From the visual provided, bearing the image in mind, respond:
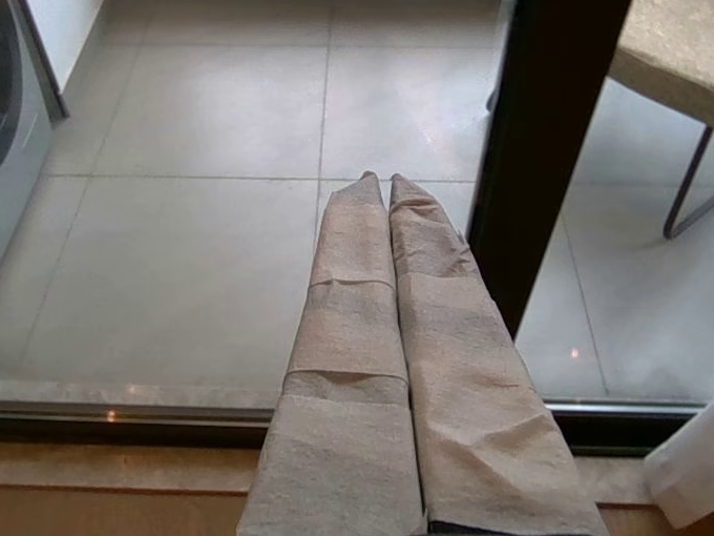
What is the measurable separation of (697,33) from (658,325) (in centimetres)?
60.7

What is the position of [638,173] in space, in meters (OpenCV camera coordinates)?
(0.690, -0.228, 1.696)

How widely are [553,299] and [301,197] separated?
24.57 inches

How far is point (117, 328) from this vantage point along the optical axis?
143.3 centimetres

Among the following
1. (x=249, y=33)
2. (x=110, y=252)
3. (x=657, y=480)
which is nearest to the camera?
(x=657, y=480)

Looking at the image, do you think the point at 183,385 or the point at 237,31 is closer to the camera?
the point at 183,385

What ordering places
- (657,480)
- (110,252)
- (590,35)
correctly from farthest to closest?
(110,252)
(657,480)
(590,35)

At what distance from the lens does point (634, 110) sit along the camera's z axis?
1829 mm

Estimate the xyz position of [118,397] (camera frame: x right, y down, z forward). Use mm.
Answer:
(-467, 257, 1340)

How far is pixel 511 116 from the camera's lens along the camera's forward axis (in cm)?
67.8

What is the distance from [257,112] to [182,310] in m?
0.640

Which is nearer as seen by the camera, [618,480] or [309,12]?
[618,480]

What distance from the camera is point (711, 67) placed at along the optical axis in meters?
1.344

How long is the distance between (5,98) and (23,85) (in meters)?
0.093

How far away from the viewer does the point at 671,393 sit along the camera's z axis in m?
1.346

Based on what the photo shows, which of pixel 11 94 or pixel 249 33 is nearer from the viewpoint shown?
pixel 11 94

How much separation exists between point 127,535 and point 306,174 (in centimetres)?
90.6

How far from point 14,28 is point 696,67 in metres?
1.416

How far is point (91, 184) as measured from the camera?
5.493ft

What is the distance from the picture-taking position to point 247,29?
206.1cm

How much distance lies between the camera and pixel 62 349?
4.607 ft

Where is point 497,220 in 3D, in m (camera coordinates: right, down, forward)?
(0.162, -0.053, 0.794)

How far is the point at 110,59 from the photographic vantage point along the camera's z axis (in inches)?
77.62
